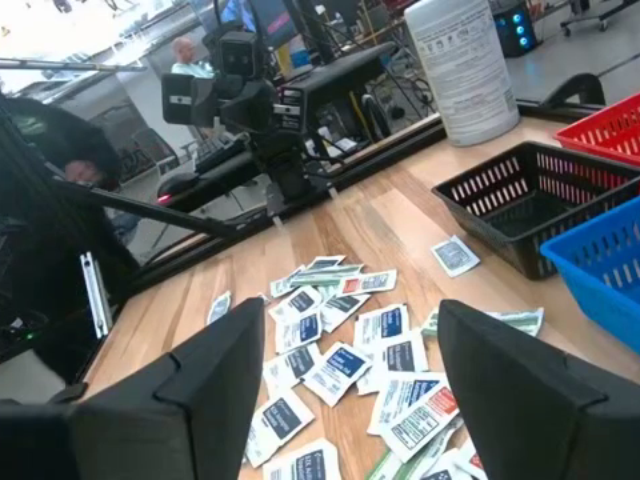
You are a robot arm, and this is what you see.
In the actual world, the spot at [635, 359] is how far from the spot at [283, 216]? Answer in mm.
Approx. 544 millimeters
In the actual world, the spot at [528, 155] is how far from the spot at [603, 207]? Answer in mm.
Approx. 133 millimeters
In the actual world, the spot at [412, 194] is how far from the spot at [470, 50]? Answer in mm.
Approx. 213 millimeters
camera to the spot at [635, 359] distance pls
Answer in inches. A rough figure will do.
Approx. 10 inches
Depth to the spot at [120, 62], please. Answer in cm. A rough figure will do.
Approx. 352 centimeters
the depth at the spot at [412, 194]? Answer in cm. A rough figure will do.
Approx. 58 centimeters
